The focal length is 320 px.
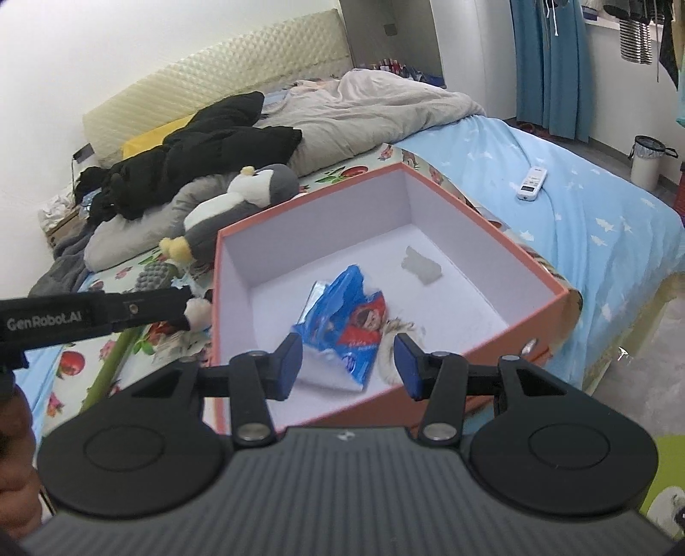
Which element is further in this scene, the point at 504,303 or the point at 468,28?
the point at 468,28

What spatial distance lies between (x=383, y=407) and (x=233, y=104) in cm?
106.8

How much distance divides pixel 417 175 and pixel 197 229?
0.385m

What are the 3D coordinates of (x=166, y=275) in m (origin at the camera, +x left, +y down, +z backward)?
(0.363, 0.023, -0.558)

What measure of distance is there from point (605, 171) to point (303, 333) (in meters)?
0.758

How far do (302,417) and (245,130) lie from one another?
2.198 feet

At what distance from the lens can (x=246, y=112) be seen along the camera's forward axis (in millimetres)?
955

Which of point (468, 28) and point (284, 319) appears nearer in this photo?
point (284, 319)

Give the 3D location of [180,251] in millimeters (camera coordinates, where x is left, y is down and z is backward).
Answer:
(296, -22, -506)

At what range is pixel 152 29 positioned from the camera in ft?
4.325

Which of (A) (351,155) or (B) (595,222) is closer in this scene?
(B) (595,222)

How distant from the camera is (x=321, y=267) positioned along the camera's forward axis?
52.0 centimetres

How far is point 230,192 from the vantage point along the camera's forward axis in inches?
24.37

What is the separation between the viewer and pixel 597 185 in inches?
20.06

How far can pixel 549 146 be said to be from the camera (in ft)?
2.234

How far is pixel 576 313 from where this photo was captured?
0.271 m

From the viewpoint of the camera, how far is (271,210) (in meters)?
0.466

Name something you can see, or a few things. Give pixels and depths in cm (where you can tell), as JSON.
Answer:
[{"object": "bin", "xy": [649, 161]}, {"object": "grey penguin plush", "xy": [240, 205], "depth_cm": 58.4}, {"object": "white remote", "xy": [532, 183], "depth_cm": 54.8}]
